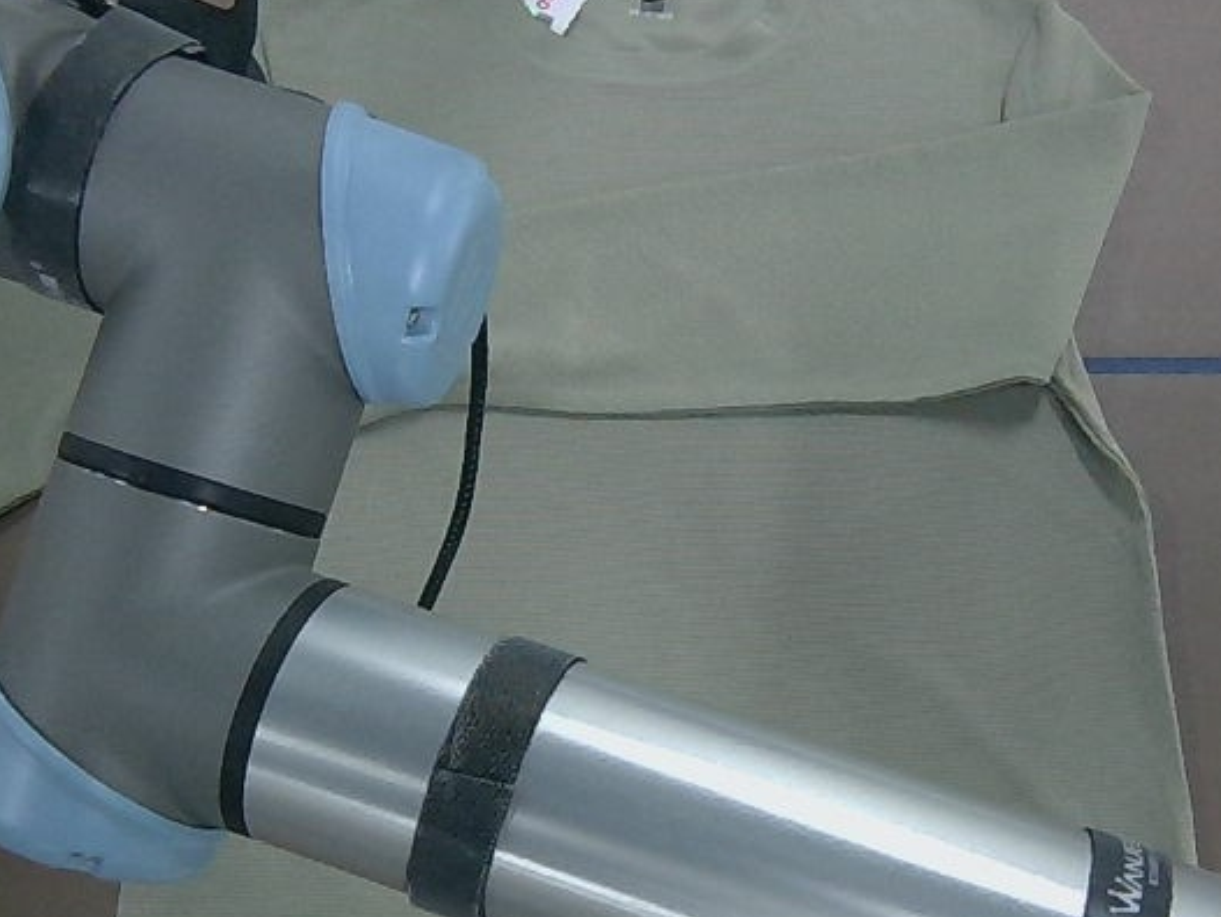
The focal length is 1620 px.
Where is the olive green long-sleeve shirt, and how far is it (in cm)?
(797, 395), 88.8 cm
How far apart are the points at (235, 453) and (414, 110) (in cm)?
57.4
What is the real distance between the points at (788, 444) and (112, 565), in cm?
50.5
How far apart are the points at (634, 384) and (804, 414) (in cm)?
9.4
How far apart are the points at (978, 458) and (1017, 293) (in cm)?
9.6
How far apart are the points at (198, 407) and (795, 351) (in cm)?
50.8
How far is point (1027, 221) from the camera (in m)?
0.922
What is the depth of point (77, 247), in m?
0.438
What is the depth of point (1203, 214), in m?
0.938
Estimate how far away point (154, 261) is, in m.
0.433
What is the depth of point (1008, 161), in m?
0.936
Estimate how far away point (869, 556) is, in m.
0.858
